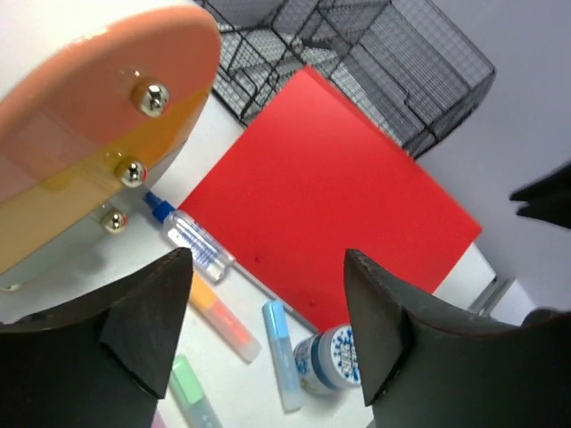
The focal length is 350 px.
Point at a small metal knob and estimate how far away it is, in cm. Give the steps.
Location: (129, 171)
Edges: (121, 161), (142, 183)
Size in the image = sqrt((142 - 121)^2 + (183 - 161)^2) = 30 px
Physical size: about 2.1 cm
Depth = focal length * physical size / size in the image = 350 * 2.1 / 30 = 24.5 cm
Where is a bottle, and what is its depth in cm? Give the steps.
Location: (212, 260)
Edges: (175, 245), (197, 222)
Size in the image = sqrt((197 - 175)^2 + (245 - 222)^2) = 32 px
Physical size: about 3.7 cm
Depth = focal length * physical size / size in the image = 350 * 3.7 / 32 = 40.5 cm
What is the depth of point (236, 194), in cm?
42.2
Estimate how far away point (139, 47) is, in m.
0.180
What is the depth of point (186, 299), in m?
0.144
